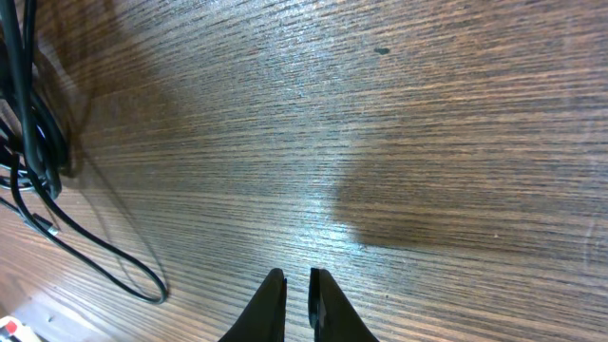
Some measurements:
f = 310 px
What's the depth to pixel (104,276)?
Pixel (104,276) has a depth from the camera of 24.7 centimeters.

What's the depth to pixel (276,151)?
Pixel (276,151) has a depth from the camera of 10.2 centimeters.

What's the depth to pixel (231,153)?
Pixel (231,153) has a depth from the camera of 11.3 centimeters.

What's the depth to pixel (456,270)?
Pixel (456,270) has a depth from the camera of 8.8 centimeters.

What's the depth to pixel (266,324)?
Pixel (266,324) has a depth from the camera of 6.1 centimeters.

